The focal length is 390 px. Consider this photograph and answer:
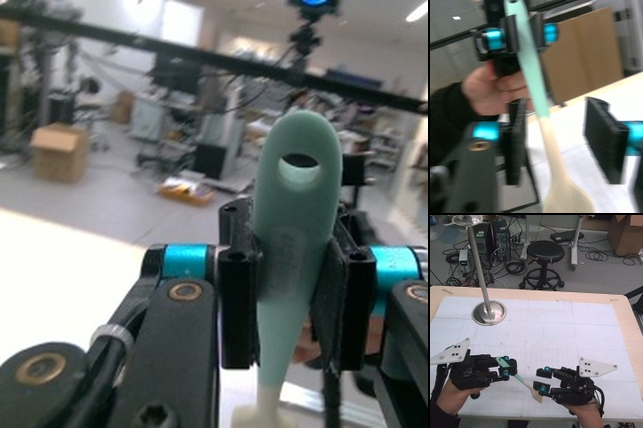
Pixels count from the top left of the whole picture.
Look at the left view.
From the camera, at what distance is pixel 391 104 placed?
0.971m

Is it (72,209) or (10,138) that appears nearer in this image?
(72,209)

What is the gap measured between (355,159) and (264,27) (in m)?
5.392

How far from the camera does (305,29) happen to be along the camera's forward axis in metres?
0.925

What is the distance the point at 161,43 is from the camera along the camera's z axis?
1.063 meters

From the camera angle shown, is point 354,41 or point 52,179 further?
point 354,41

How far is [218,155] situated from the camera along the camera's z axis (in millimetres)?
3497

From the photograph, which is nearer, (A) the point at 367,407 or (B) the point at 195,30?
(A) the point at 367,407

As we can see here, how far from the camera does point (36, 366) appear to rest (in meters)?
0.056

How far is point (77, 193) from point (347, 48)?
447.3 centimetres

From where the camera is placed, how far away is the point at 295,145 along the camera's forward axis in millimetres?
82

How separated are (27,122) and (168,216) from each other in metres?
1.727

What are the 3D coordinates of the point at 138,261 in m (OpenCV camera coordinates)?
(-0.113, 0.071, 0.594)

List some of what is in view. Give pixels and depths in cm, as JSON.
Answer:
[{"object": "green handle", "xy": [297, 214], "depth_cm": 8.7}]

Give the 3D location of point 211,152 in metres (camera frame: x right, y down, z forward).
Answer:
(-0.016, -0.554, 3.500)

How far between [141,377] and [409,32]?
6219mm

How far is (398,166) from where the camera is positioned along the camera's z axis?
5212mm

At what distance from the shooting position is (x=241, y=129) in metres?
3.714
